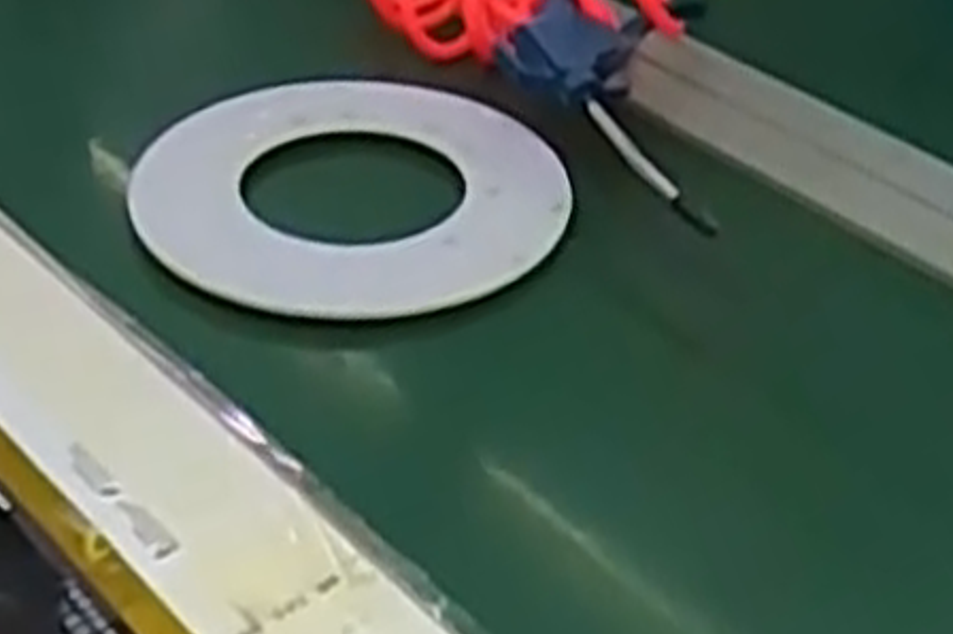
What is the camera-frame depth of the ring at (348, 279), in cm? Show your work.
Opposite edges: (125, 199), (574, 199)
Actual size across the view: about 20.2 cm
Apparent size = 574 - 125 = 449 px
Focal length: about 1580 px
Depth = focal length * actual size / apparent size = 1580 * 20.2 / 449 = 71.1 cm
